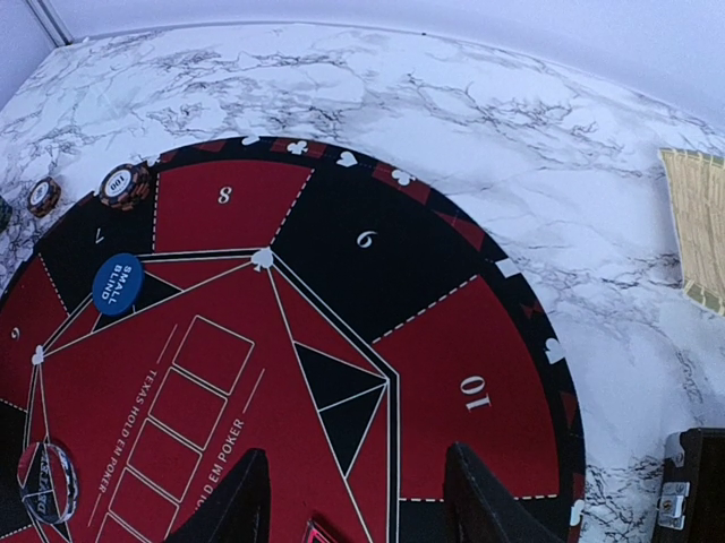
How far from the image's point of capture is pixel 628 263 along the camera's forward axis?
0.222 meters

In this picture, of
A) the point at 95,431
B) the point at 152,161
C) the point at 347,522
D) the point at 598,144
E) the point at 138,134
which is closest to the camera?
the point at 347,522

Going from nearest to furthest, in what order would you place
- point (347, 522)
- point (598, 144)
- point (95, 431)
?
point (347, 522)
point (95, 431)
point (598, 144)

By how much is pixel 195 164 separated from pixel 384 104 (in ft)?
0.528

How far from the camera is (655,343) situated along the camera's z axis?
0.648ft

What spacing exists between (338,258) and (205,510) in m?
0.188

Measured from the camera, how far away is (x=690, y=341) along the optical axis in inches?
7.62

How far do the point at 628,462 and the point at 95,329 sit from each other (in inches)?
14.19

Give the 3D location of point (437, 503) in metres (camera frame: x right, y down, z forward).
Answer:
(0.044, 0.123, 0.176)

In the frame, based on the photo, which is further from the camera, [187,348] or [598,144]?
[598,144]

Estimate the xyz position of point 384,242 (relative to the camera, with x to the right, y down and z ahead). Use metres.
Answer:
(0.020, -0.016, 0.243)

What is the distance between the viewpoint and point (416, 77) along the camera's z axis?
1.025 feet

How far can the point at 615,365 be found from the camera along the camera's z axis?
0.196 meters

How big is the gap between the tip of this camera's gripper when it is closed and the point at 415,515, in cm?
11.7

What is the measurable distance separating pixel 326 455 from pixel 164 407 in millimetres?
104

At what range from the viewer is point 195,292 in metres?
0.242

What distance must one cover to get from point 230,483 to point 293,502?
0.444 ft

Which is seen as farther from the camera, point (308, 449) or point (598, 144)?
point (598, 144)

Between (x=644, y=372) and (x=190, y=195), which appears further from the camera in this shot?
(x=190, y=195)

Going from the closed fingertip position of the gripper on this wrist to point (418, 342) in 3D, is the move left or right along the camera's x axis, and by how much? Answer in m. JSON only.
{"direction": "right", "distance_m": 0.036}

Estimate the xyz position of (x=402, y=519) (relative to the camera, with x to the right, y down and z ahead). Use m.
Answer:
(0.026, 0.131, 0.175)

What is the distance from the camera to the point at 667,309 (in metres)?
0.205

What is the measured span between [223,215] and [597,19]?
37.8 centimetres

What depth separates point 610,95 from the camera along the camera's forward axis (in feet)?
0.953

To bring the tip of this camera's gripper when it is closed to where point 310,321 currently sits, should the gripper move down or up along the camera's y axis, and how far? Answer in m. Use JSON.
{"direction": "up", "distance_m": 0.021}

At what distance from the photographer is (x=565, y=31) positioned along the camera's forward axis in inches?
11.55

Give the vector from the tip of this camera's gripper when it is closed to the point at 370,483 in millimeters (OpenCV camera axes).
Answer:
(8, 61, 91)
